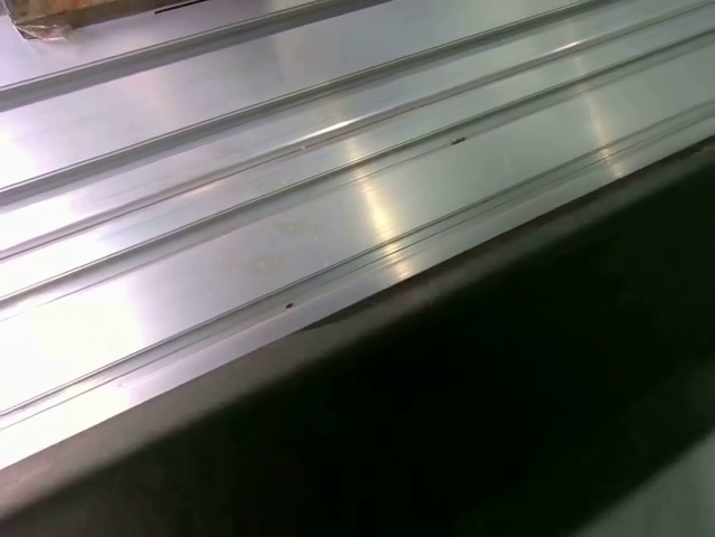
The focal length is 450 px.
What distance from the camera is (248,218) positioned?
19.1 cm

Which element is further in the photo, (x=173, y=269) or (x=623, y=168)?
(x=623, y=168)

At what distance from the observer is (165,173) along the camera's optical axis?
18.3 centimetres

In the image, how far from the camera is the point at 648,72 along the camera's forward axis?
24.9cm

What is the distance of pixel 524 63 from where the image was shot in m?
0.23

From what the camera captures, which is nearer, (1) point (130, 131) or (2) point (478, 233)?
(1) point (130, 131)

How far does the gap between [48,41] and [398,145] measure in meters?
0.15

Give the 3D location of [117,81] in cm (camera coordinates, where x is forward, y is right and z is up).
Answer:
(18.3, -9.9, 8.0)

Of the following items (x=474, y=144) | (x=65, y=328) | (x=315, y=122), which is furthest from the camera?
(x=474, y=144)

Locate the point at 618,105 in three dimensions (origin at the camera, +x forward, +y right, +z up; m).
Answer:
(0.243, 0.146, 0.093)

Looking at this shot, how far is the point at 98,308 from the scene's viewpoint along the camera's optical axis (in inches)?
6.82

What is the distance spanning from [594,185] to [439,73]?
3.93 inches

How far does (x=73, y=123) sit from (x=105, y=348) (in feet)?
0.30

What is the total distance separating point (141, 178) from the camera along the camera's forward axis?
0.18 metres

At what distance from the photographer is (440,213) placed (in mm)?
214

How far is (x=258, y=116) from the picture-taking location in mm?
194

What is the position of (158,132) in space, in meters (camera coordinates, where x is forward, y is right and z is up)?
(0.183, -0.082, 0.058)

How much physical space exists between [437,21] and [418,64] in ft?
0.09

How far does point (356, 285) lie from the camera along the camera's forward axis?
0.652 ft

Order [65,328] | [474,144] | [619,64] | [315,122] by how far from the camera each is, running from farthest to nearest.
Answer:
[619,64] → [474,144] → [315,122] → [65,328]

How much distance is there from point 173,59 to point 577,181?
0.20 metres

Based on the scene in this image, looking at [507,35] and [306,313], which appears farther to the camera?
[507,35]

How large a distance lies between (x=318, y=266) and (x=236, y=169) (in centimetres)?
5.5
